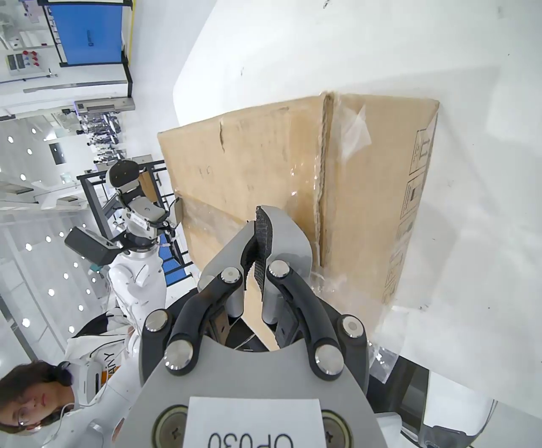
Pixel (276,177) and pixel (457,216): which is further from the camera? Pixel (457,216)
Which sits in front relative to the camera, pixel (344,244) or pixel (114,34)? Pixel (344,244)
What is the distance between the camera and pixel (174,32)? Approx. 1.802 metres
